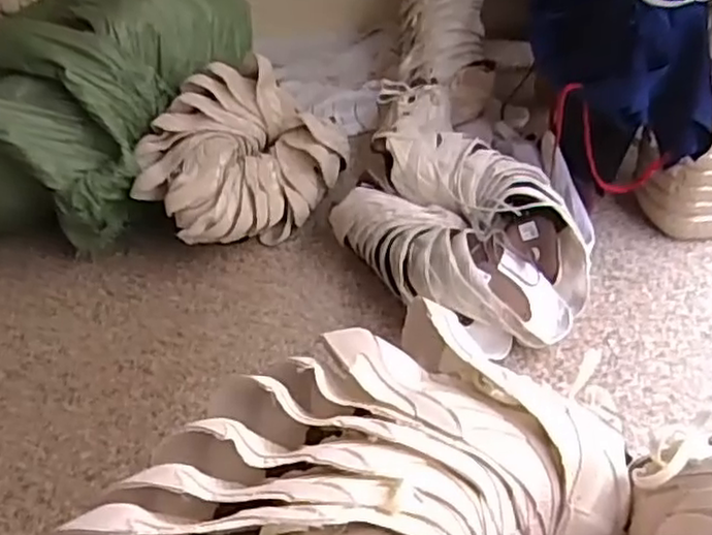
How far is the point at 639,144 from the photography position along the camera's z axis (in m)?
1.30

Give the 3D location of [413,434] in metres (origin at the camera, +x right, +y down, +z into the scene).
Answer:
(0.036, 0.105, 0.450)

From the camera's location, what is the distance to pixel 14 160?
1.22 meters

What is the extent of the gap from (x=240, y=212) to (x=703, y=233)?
31.22 inches

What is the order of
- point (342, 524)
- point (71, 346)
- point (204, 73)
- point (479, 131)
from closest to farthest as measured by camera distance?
point (342, 524)
point (71, 346)
point (204, 73)
point (479, 131)

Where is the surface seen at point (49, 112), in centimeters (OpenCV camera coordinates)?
(-52.9, -26.8, 123.0)

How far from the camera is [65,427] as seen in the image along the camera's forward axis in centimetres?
103.8

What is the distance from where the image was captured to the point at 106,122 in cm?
124.2

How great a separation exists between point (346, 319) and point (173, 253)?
389mm

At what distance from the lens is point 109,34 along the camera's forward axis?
4.124ft

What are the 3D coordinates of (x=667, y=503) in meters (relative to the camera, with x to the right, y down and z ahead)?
(0.196, 0.148, 0.449)

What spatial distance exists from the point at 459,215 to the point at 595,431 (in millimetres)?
735

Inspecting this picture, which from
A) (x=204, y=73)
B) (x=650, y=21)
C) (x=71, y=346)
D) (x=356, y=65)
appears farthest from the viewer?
(x=356, y=65)

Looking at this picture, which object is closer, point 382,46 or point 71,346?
point 71,346

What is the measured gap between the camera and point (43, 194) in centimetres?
128.1

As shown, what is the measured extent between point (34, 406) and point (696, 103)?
1.09 m

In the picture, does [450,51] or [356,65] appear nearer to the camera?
[450,51]

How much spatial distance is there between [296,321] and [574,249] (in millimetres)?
457

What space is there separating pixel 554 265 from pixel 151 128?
2.479 ft

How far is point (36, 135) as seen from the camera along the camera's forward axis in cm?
121.4

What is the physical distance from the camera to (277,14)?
2275 mm

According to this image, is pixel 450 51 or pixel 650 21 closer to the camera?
pixel 650 21

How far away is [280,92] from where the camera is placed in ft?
4.70
